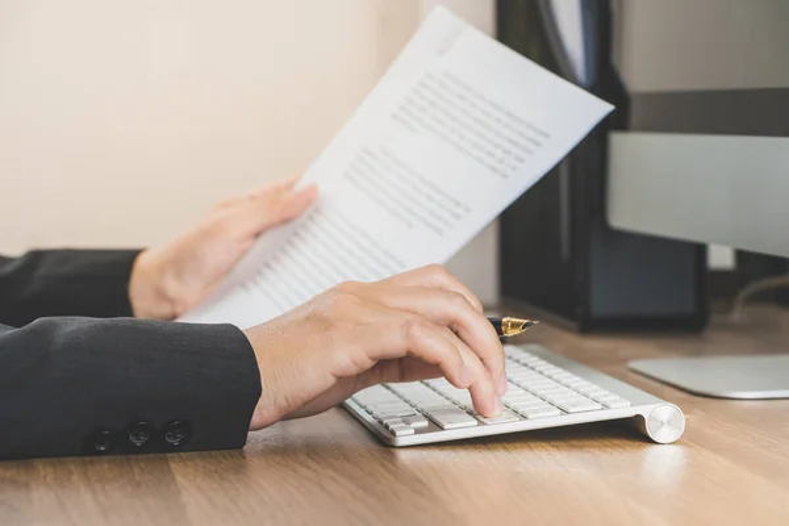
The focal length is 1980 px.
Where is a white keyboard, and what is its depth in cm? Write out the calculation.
Position in the image: (524, 403)
Edge pixels: (347, 408), (673, 405)
Apparent size = sqrt((673 - 347)**2 + (408 - 405)**2) = 326 px
True size ~ 15.0 cm
Distance = focal length * true size / apparent size = 1980 * 15.0 / 326 = 91.1 cm
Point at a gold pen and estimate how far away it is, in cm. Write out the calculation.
Position in the image: (510, 325)
Edge pixels: (493, 326), (538, 322)
Apparent size = sqrt((538 - 493)**2 + (326 - 322)**2) = 45 px
True size ~ 2.1 cm
Distance = focal length * true size / apparent size = 1980 * 2.1 / 45 = 92.4 cm
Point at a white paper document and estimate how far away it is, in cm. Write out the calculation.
Position in the image: (413, 170)
Edge pixels: (180, 320), (547, 71)
Apparent size = sqrt((547 - 180)**2 + (320 - 71)**2) = 443 px
True size ~ 24.6 cm
Distance = focal length * true size / apparent size = 1980 * 24.6 / 443 = 110.0 cm
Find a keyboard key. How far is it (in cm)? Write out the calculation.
Position in the image: (451, 418)
Edge pixels: (425, 413), (476, 422)
Apparent size = sqrt((476 - 425)**2 + (422 - 413)**2) = 52 px
True size ~ 2.3 cm
Distance = focal length * true size / apparent size = 1980 * 2.3 / 52 = 87.6 cm
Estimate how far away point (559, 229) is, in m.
1.273
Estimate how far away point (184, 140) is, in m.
1.376
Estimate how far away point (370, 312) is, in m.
0.881
